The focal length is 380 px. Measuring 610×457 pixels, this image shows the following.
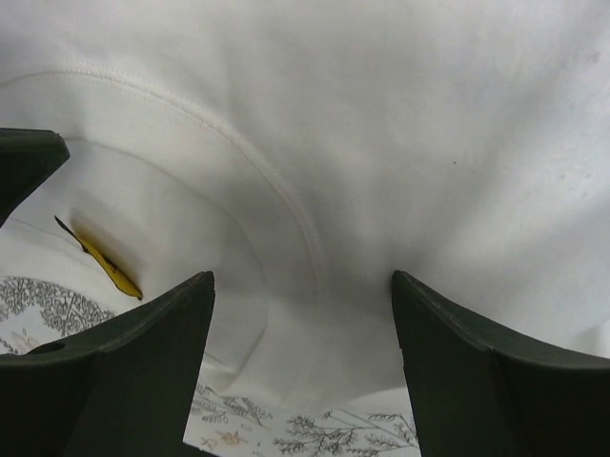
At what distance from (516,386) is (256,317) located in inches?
4.98

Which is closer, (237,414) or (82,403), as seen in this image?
(82,403)

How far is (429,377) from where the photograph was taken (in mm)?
104

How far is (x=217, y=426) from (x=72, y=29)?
0.672ft

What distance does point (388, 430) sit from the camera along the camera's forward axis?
0.19 meters

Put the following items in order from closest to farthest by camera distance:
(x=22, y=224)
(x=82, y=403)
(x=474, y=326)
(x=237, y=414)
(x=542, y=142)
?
1. (x=82, y=403)
2. (x=474, y=326)
3. (x=542, y=142)
4. (x=22, y=224)
5. (x=237, y=414)

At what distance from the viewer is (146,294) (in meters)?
0.18

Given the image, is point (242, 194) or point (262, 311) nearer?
point (242, 194)

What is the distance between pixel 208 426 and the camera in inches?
8.53

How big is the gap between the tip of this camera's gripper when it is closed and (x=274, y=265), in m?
0.02

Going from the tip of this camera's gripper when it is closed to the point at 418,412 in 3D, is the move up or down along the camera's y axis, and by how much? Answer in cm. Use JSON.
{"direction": "down", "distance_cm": 3.6}

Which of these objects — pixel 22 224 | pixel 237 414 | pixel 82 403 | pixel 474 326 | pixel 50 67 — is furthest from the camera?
pixel 237 414

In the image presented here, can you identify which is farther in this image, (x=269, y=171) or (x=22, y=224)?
(x=22, y=224)

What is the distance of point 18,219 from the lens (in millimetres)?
175

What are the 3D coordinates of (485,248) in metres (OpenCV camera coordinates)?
(0.066, 0.006, 0.137)

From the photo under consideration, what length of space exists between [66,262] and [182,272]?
0.06 m

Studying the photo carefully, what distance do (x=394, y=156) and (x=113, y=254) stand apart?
0.437 feet

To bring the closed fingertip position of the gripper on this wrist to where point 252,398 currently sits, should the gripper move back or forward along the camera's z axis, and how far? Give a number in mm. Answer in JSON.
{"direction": "forward", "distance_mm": 50}

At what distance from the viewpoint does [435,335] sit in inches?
3.90

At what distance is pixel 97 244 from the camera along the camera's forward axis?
17.3 cm

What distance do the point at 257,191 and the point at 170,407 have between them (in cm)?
7.9

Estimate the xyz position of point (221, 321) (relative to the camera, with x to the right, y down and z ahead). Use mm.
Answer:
(-40, 42, 179)

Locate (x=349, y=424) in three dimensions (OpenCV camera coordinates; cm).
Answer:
(2.3, 9.9, 19.3)

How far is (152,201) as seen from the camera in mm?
157

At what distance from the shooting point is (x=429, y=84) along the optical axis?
11.8 centimetres

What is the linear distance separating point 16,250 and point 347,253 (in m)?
0.17

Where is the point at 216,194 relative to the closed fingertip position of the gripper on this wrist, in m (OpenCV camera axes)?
(-0.034, -0.034, 0.000)
